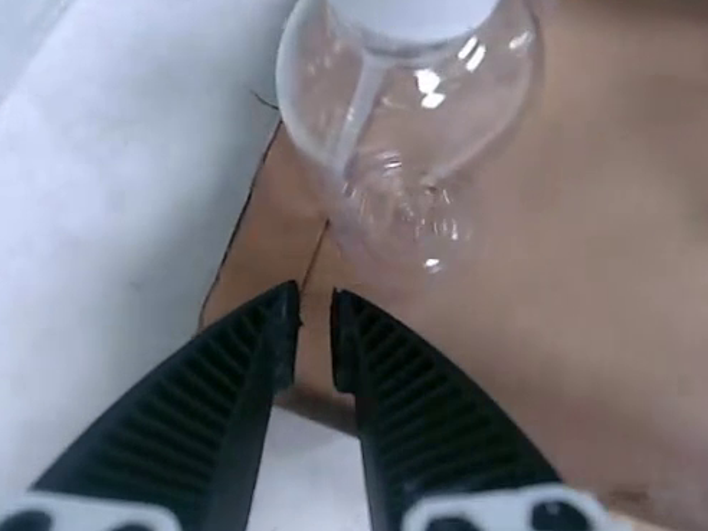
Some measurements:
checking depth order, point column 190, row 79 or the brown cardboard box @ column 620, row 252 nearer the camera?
the brown cardboard box @ column 620, row 252
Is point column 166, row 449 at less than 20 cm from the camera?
yes
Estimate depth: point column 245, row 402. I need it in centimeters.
10.6 cm
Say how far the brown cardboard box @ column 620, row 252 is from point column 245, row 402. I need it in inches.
4.4 in
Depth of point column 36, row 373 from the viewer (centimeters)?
19.0 cm
